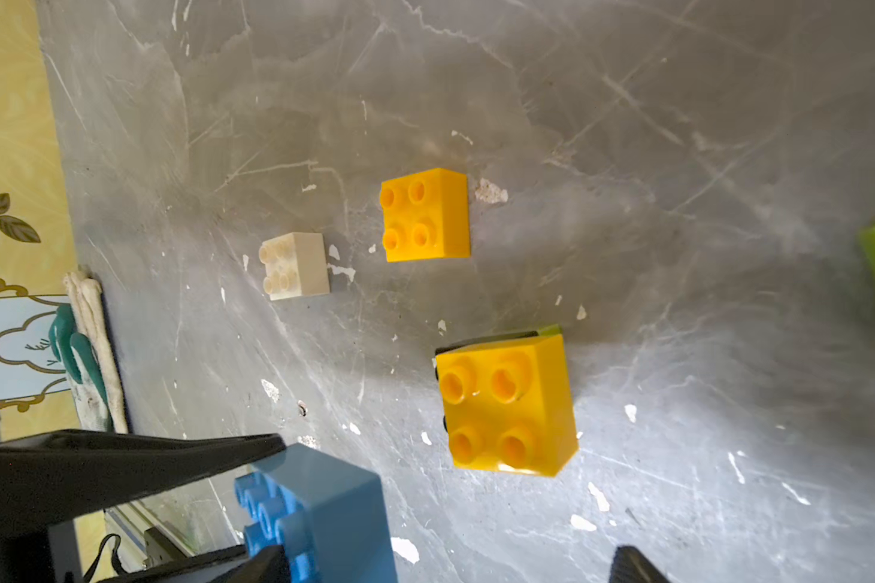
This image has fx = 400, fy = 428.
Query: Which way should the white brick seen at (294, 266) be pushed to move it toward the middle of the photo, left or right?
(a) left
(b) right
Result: (b) right
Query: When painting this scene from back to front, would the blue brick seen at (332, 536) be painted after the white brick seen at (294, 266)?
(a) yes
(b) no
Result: (a) yes
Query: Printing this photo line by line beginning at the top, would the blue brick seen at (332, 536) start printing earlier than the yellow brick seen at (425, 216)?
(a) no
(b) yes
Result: (a) no
